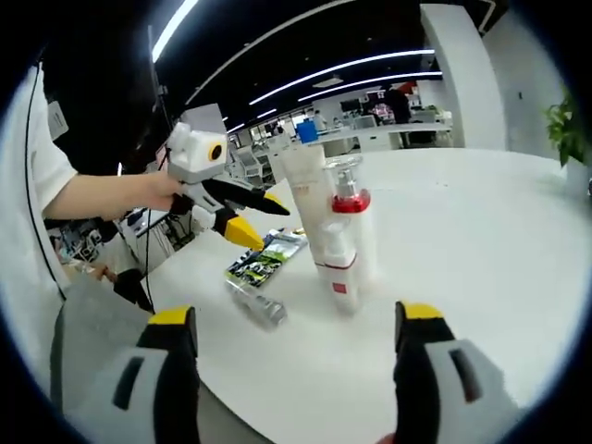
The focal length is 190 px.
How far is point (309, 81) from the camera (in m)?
4.383
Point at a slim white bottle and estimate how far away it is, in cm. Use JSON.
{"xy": [339, 254], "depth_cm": 17.2}
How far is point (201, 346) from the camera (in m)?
0.211
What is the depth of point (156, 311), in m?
0.297
